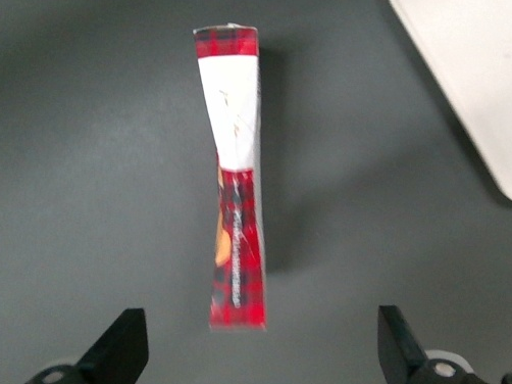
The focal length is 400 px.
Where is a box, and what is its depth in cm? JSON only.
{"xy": [236, 179], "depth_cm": 25.9}
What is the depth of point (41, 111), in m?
0.35
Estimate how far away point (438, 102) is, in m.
0.36
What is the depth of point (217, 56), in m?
0.25
